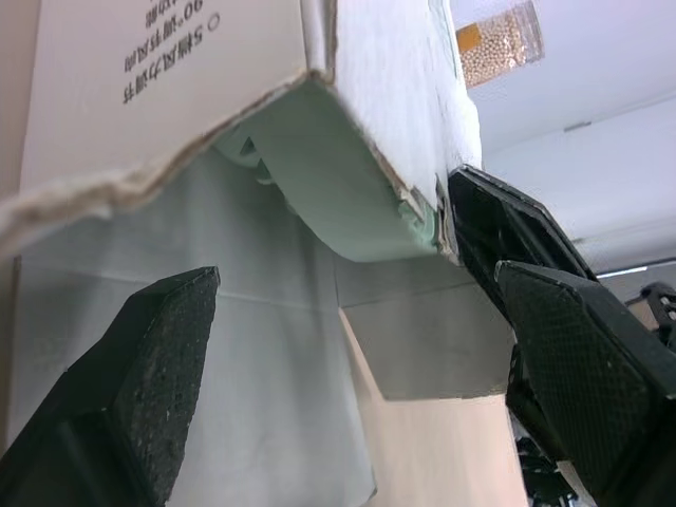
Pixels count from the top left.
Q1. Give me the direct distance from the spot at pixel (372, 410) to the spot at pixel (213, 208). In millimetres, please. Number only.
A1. 145

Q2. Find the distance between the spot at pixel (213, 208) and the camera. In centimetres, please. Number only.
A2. 15.1

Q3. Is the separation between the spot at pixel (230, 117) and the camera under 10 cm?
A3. Yes

